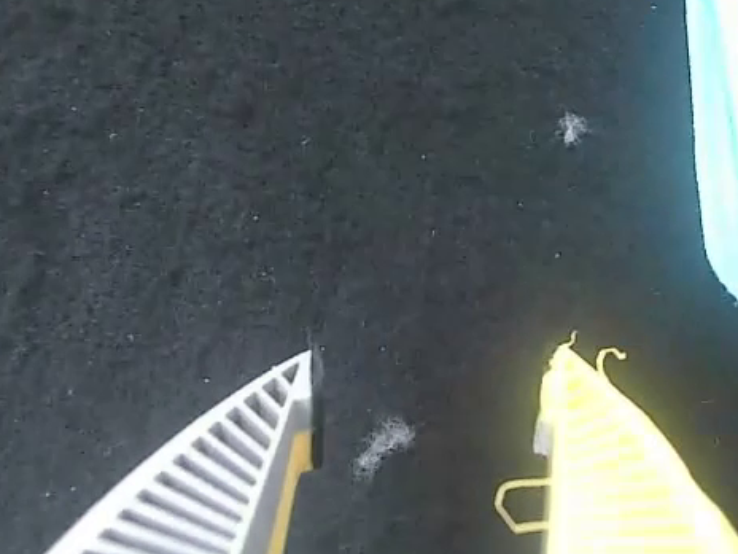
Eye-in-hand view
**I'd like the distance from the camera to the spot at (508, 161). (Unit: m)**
0.224

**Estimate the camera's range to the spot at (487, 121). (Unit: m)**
0.229

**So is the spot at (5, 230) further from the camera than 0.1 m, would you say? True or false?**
True

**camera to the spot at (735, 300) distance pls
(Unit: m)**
0.207

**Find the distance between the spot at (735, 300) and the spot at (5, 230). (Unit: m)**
0.211

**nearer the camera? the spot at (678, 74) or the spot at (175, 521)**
spot at (175, 521)

